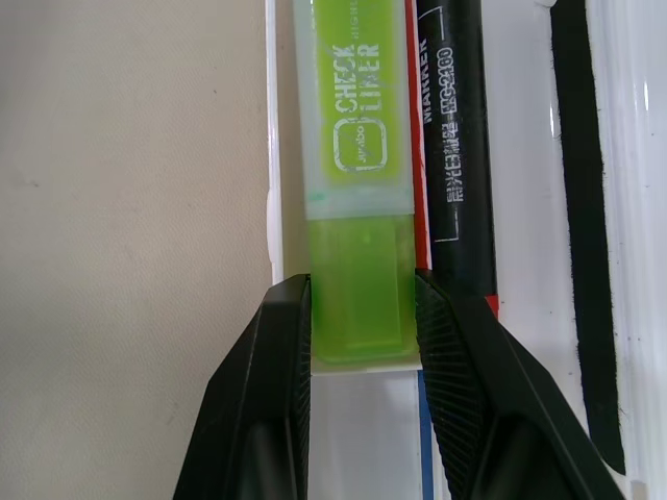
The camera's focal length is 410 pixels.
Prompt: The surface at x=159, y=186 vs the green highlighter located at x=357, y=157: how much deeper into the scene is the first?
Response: 24 mm

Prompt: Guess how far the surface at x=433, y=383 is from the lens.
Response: 82 mm

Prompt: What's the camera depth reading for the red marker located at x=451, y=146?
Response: 101 mm

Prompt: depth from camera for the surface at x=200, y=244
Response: 114 mm

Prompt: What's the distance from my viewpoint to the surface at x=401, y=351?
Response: 93 mm

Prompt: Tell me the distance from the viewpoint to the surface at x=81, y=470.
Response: 107 mm

